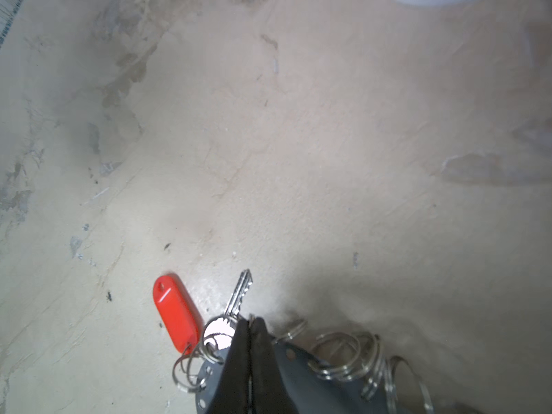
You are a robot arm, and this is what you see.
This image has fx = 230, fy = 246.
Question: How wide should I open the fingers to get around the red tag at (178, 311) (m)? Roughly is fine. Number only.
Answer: 0.02

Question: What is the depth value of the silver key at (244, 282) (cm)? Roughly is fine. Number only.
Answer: 14

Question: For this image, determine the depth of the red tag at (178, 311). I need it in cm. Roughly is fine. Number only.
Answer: 15

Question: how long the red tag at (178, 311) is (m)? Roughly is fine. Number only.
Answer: 0.05

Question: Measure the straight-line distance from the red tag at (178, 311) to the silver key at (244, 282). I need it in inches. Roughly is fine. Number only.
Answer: 2

